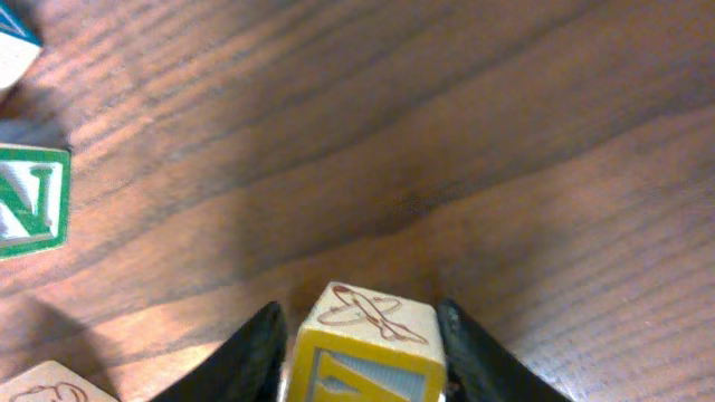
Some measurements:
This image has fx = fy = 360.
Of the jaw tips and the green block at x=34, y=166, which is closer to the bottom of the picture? The jaw tips are closer to the bottom edge than the green block at x=34, y=166.
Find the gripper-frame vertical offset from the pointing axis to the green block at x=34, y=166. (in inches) You'd move 1.5 in up.
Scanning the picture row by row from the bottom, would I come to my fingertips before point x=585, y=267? Yes.
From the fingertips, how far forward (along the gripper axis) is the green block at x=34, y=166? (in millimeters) Roughly 22 mm ahead of the tips.
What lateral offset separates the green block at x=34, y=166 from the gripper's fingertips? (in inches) I'd say 3.5 in to the left.
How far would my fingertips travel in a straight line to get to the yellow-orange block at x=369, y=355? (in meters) That's about 0.024 m.
